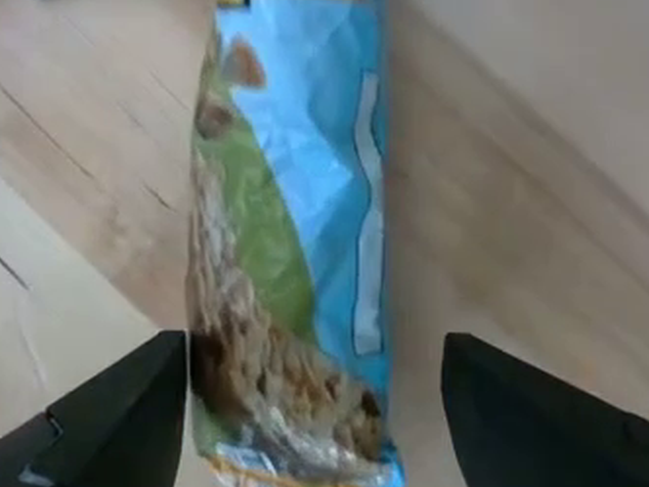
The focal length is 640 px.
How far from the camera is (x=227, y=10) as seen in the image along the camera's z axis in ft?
0.295

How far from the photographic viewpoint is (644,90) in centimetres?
11.9

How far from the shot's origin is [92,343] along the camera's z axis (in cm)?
11.4

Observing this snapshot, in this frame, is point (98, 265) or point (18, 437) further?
point (98, 265)

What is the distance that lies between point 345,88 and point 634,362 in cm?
7.5

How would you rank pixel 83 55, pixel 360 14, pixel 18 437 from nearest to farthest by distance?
1. pixel 18 437
2. pixel 360 14
3. pixel 83 55

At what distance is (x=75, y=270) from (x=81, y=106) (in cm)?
3.0

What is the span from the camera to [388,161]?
117 millimetres

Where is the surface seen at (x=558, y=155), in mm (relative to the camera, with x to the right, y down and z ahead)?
(42, -16, 119)

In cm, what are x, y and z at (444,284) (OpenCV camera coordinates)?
(2.1, 0.8, 11.8)

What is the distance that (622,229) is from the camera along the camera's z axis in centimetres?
12.0

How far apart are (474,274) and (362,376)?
0.106 ft

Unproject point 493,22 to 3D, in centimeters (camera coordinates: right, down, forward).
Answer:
(3.0, -4.0, 11.7)

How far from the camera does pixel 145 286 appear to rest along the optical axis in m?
0.114

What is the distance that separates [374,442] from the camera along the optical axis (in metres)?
0.099

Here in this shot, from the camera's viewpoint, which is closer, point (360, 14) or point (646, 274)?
point (360, 14)

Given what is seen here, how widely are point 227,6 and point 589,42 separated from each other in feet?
0.220

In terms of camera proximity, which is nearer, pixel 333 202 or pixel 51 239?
pixel 333 202

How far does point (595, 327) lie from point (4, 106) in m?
0.116

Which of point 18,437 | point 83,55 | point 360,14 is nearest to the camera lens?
point 18,437

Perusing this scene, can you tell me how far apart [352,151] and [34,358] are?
71 mm

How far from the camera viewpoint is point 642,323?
121 mm

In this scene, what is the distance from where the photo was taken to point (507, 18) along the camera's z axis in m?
0.117
